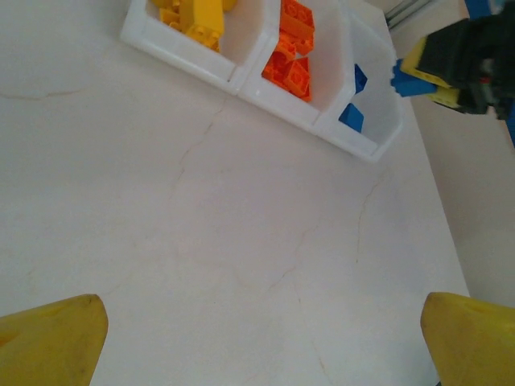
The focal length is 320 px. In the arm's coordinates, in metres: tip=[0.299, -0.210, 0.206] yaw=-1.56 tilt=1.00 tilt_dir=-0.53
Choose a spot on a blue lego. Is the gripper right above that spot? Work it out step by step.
Blue lego: pixel (351, 117)
Where the gripper would land: (105, 311)
Offset right in the picture ~ 0.274 m
Offset up in the picture ~ 0.255 m
Picture right, in the arm's axes = (cos(yaw), sin(yaw)) = (cos(-1.56), sin(-1.56)) = (0.011, -1.000)
Picture up, in the arm's axes = (-sin(yaw), cos(yaw)) = (1.000, 0.011)
Move = offset right * picture right + offset up * picture up = 0.274 * (0.011, -1.000) + 0.255 * (1.000, 0.011) = (0.258, -0.271) m
Target = tip + move = (0.299, -0.210) + (0.258, -0.271) = (0.557, -0.481) m
Distance to move = sqrt(0.258**2 + (-0.271)**2) = 0.374 m
Lined up (within 0.02 m)? 0.374 >= 0.02, so no
